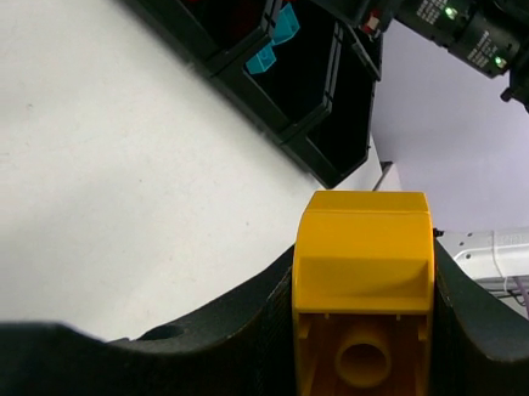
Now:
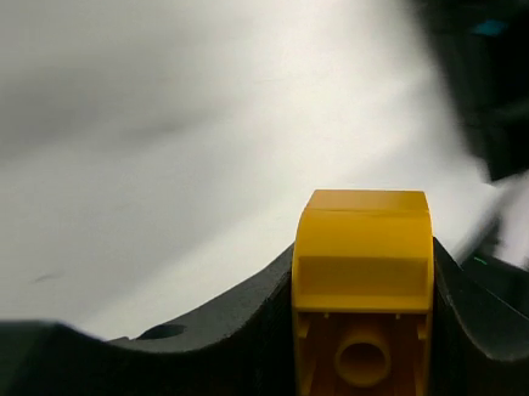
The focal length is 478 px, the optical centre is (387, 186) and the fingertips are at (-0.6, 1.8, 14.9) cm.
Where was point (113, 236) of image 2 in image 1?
out of view
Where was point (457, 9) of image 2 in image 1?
[214, 57]
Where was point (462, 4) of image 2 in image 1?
[218, 53]
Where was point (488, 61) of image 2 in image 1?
[264, 92]
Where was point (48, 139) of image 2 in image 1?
out of view
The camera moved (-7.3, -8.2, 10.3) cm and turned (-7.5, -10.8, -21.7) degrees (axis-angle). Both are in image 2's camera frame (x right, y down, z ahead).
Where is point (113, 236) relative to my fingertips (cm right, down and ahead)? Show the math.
Same point in image 1: out of view, so can't triangulate
Estimated depth: about 19.7 cm
Right of the camera = (x - centre x) * depth / focal length = (113 - 387) * 19.7 / 478 = -11.3 cm
Down from the camera = (y - centre y) * depth / focal length = (236 - 186) * 19.7 / 478 = 2.1 cm
From the fingertips = (right, down, depth) - fingertips = (-11.3, 2.1, 19.7) - (-0.6, 1.8, 14.9) = (-10.7, 0.3, 4.8) cm
Between the fingers? no
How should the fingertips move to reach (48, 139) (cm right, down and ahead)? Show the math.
Same point in image 1: out of view, so can't triangulate
Estimated depth: about 16.5 cm
Right of the camera: about -11.9 cm
Down from the camera: about -1.7 cm
From the fingertips = (right, down, depth) - fingertips = (-11.9, -1.7, 16.5) - (-0.6, 1.8, 14.9) = (-11.3, -3.5, 1.6) cm
Between the fingers? no
